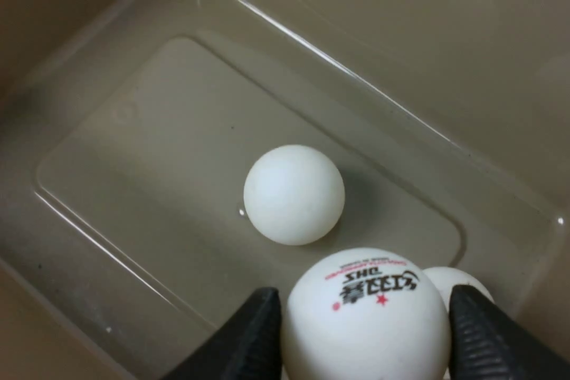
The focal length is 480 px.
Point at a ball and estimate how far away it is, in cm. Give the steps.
Pixel: (294, 186)
Edges: (244, 195), (344, 195)
Size in pixels = 344 − 244 = 100 px
Actual size ≈ 3.7 cm
Distance from the camera = focal length × actual size ÷ size in pixels = 480 × 3.7 ÷ 100 = 17.8 cm
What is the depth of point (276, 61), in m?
0.231
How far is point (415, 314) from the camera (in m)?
0.097
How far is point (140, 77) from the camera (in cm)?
22.3
